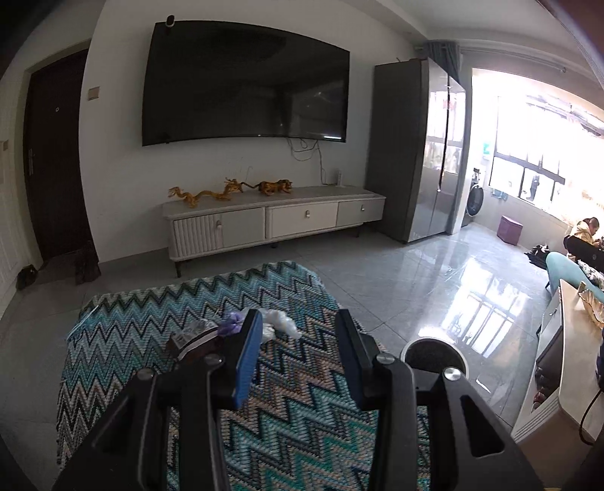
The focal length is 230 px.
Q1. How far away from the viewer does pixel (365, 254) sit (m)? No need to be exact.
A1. 1.8 m

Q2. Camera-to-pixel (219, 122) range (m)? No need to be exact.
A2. 1.2 m

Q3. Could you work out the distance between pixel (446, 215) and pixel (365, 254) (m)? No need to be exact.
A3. 1.3 m

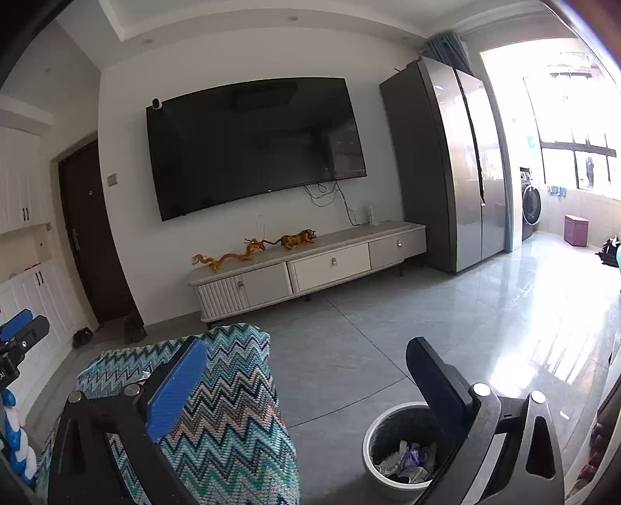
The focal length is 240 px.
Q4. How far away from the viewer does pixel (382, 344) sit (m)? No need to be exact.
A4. 1.1 m

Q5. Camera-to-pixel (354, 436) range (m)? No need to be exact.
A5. 0.7 m

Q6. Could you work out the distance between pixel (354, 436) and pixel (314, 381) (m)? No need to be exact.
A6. 0.4 m

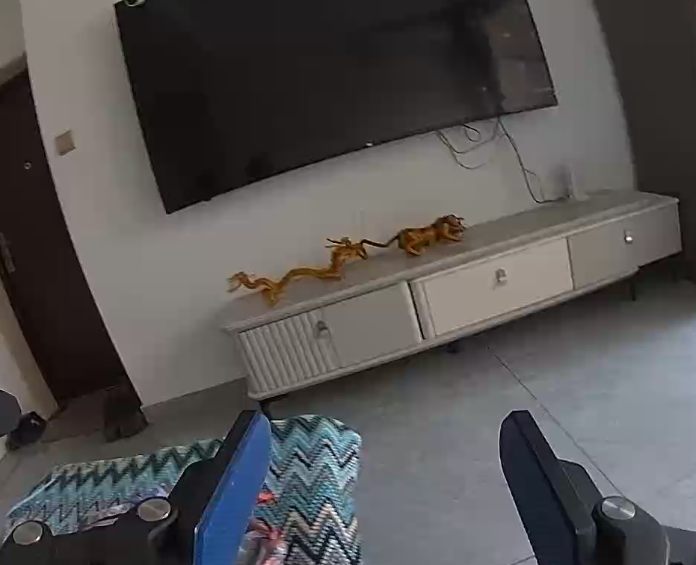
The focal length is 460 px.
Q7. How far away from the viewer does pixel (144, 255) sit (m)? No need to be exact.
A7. 1.7 m

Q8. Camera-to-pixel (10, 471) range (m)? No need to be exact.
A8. 1.8 m

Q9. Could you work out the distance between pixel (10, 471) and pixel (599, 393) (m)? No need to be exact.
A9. 2.7 m

